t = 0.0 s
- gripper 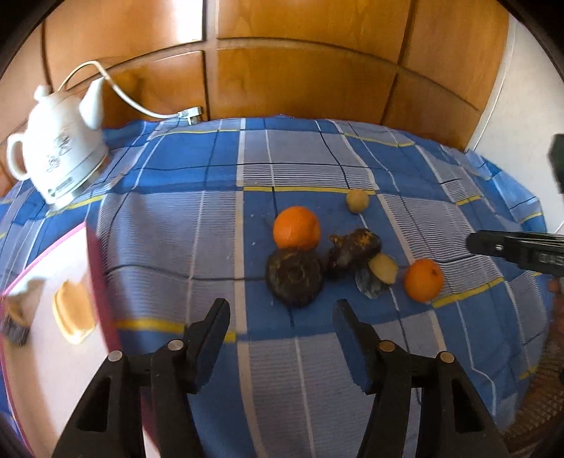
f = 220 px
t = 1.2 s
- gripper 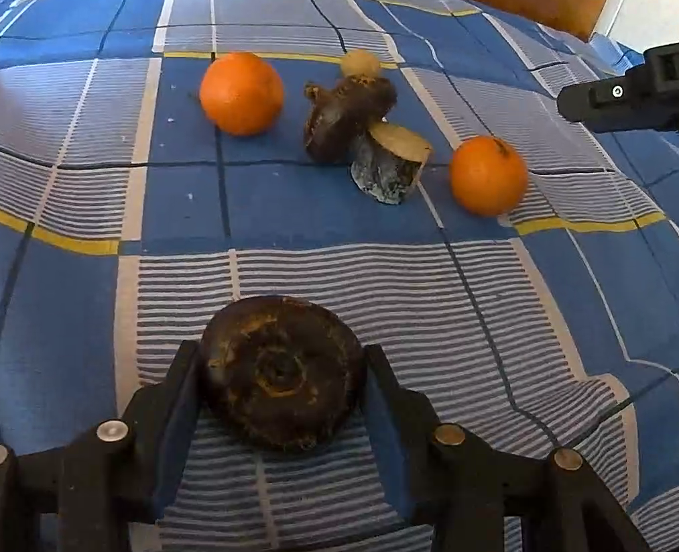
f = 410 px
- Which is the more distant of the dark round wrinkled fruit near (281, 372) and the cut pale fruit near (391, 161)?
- The cut pale fruit
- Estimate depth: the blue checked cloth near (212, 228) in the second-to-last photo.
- Roughly 198 mm
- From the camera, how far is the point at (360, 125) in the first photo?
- Roughly 381 mm
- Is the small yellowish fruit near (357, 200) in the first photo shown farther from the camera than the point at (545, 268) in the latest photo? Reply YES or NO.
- YES
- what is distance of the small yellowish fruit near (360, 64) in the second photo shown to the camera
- Roughly 233 mm
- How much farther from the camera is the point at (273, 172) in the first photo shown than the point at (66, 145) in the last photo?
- 97 mm
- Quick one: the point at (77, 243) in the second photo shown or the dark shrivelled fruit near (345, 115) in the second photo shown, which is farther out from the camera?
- The dark shrivelled fruit near (345, 115) in the second photo shown
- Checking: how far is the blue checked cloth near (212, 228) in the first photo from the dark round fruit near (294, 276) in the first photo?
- Roughly 94 mm
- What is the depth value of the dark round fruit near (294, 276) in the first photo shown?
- Roughly 153 mm
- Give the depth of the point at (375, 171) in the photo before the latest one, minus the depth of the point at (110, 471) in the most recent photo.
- 222 mm
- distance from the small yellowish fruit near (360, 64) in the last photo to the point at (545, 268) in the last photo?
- Roughly 161 mm
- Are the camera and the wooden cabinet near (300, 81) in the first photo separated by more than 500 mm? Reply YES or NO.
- NO
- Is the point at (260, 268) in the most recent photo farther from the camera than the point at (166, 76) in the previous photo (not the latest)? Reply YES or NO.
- NO
